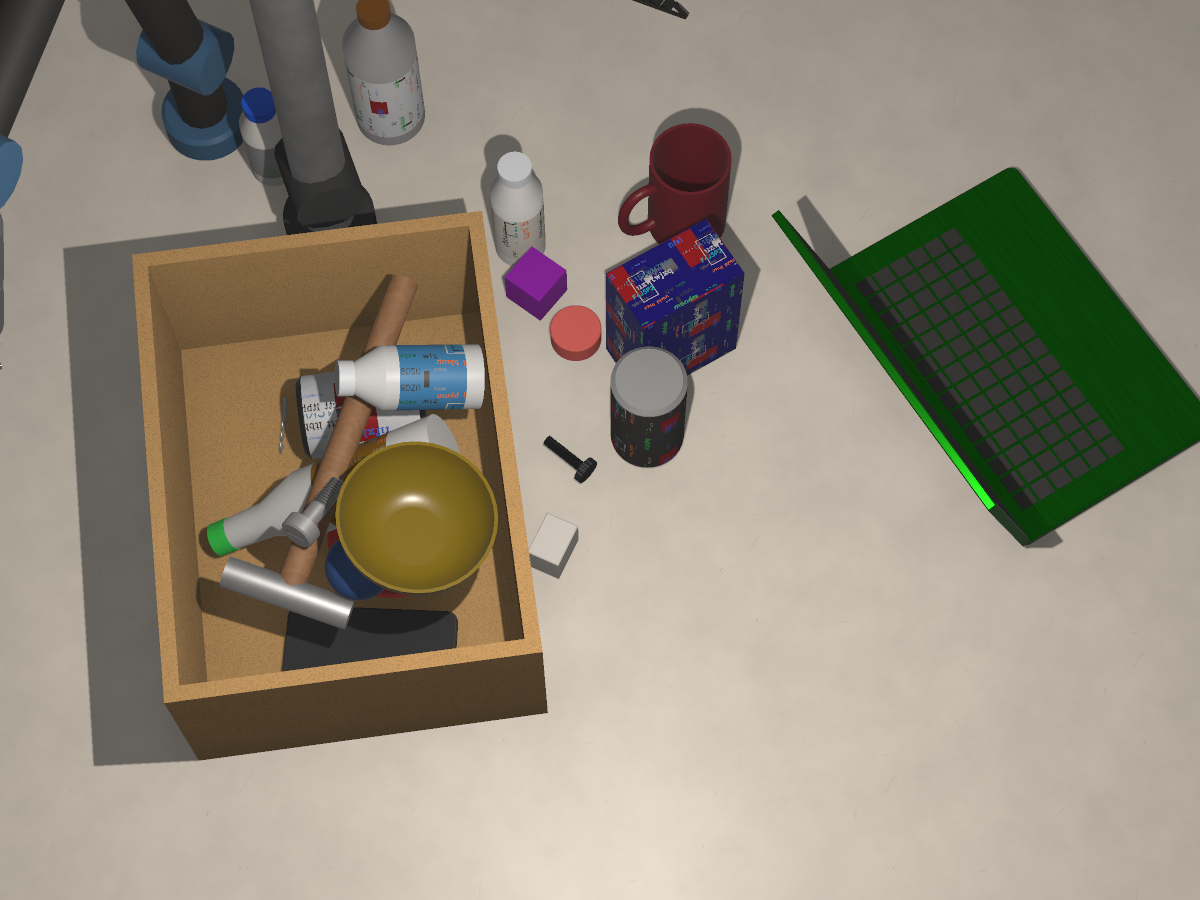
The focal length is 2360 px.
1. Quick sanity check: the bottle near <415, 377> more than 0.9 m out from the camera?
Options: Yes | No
Yes
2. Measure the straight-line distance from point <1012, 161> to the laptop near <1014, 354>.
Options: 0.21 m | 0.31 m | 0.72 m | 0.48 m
0.21 m
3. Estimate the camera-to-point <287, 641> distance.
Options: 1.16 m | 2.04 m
2.04 m
